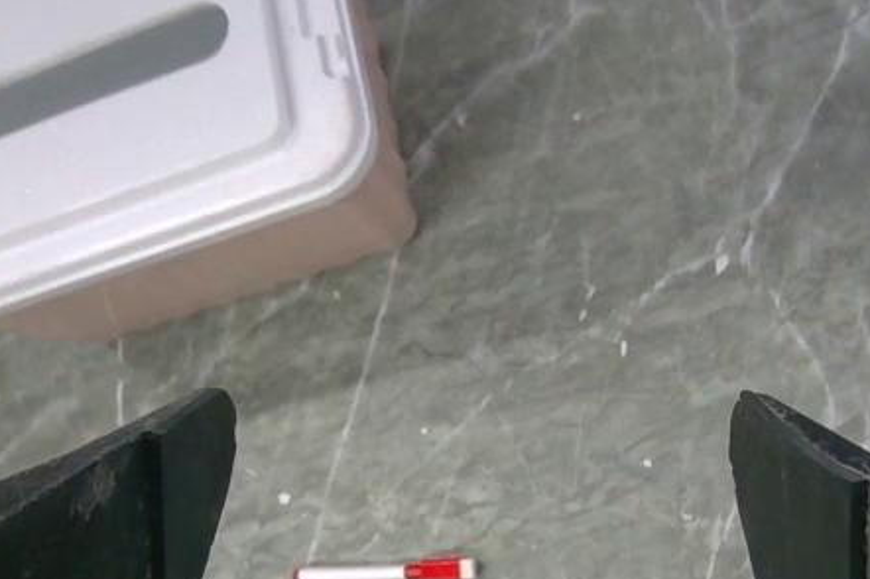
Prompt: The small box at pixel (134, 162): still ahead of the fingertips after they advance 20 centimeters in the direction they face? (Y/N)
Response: Y

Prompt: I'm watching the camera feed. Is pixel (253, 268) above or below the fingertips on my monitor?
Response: above

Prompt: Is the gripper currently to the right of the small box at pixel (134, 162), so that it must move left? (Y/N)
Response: Y

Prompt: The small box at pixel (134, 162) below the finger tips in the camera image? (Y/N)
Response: N

